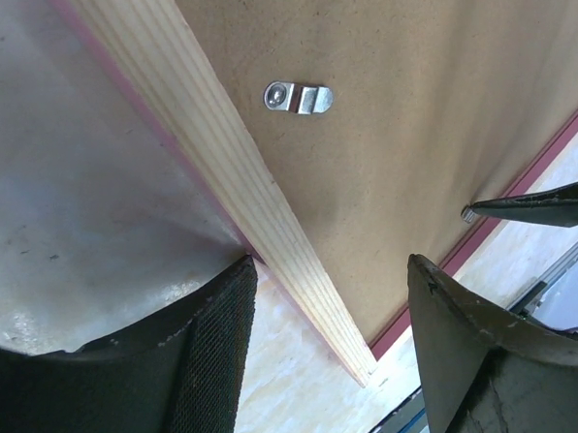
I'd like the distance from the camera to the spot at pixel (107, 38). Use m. Approximately 0.089 m
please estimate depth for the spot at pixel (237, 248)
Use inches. Approximately 5.7 in
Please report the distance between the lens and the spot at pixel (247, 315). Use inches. Approximately 5.4 in
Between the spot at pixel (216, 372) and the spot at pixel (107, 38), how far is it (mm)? Approximately 77 mm
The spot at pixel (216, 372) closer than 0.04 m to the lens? Nope
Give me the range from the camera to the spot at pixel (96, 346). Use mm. Approximately 77 mm
